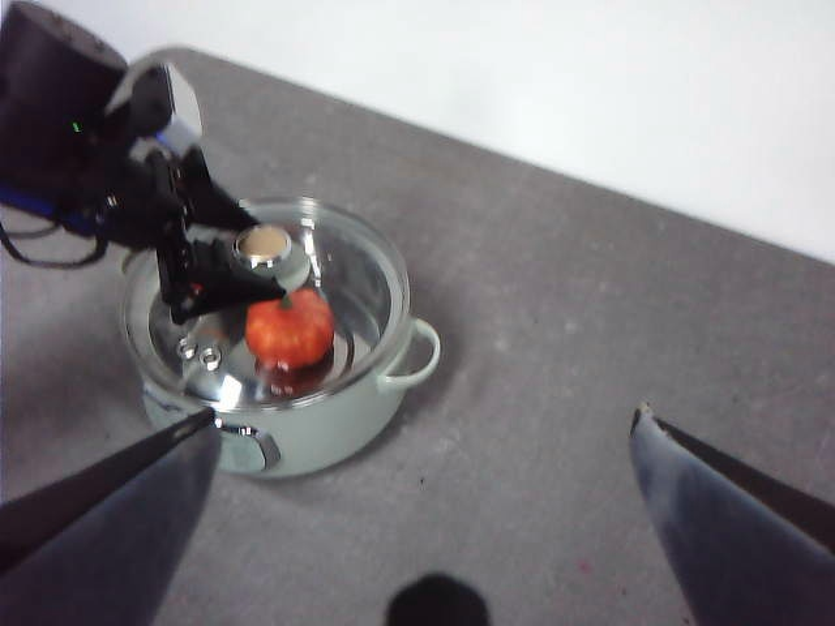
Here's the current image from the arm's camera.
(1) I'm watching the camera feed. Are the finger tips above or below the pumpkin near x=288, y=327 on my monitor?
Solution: The finger tips appear below the pumpkin near x=288, y=327 in the picture.
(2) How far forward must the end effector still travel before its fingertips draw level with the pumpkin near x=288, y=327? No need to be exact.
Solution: Something like 37 cm.
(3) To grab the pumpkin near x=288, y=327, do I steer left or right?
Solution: I'd say left.
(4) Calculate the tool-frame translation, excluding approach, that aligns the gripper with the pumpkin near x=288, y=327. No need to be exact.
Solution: Move 12 cm left and 13 cm down.
